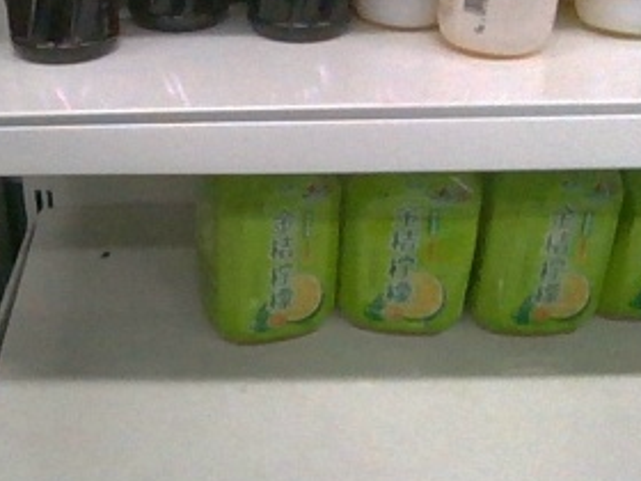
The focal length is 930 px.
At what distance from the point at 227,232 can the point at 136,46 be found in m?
0.17

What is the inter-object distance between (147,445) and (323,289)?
177 mm

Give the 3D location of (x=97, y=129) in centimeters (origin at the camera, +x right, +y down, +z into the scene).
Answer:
(-11.5, -5.8, 46.3)

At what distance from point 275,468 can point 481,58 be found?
0.972 ft

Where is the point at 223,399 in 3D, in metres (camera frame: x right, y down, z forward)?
(-0.072, 0.114, 0.670)

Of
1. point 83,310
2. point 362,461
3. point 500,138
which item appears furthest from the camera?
point 83,310

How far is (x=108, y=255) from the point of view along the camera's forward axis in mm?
816

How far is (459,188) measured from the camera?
663 millimetres

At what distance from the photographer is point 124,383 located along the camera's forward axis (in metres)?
0.68

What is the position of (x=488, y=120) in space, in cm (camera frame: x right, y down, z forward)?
(8.4, -6.3, 48.5)

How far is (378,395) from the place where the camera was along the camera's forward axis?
68.2cm

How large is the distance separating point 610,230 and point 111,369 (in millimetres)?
383

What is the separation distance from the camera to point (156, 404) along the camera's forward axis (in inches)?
26.10

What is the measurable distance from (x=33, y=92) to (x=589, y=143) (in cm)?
29.5

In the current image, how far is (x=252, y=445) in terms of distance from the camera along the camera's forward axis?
638mm

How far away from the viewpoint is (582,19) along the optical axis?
23.13 inches

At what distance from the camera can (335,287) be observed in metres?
0.72

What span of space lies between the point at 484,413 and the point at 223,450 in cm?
18.7

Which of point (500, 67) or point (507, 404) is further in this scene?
point (507, 404)

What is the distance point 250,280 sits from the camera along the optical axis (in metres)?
0.68

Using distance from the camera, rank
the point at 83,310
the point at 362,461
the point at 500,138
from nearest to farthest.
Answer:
1. the point at 500,138
2. the point at 362,461
3. the point at 83,310

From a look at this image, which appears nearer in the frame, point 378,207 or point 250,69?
point 250,69
